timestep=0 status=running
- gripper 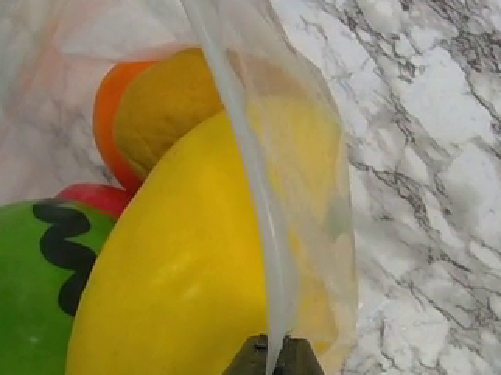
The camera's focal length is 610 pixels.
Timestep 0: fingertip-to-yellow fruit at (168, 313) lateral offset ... 3.0 cm to the left.
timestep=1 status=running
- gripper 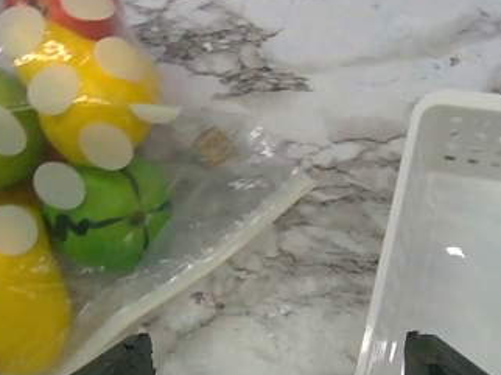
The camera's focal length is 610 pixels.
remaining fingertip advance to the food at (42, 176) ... 18.5 cm.
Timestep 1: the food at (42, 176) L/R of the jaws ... Left.
